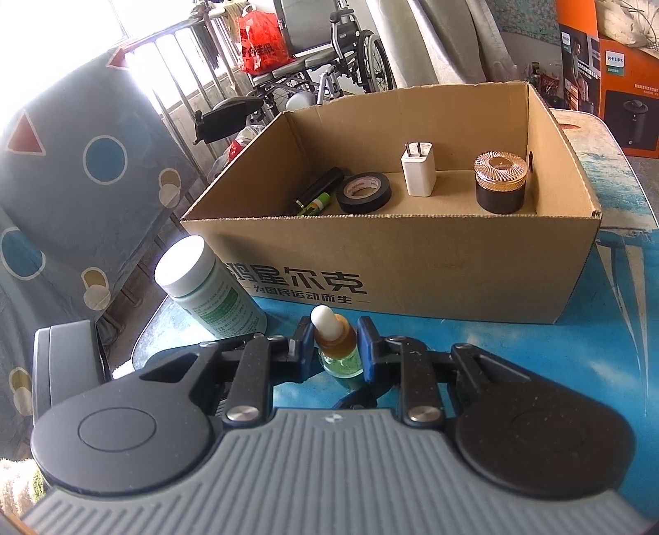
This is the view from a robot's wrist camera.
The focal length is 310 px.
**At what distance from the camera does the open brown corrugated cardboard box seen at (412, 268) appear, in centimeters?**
19.8 centimeters.

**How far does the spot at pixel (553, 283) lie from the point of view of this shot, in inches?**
6.4 inches.

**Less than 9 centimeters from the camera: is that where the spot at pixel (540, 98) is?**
No.

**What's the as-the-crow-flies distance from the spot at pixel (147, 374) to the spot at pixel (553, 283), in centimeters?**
21.6 centimeters.

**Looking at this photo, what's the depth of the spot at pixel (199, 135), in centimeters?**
104.2 centimeters.

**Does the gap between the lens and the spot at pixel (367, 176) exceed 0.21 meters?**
Yes.

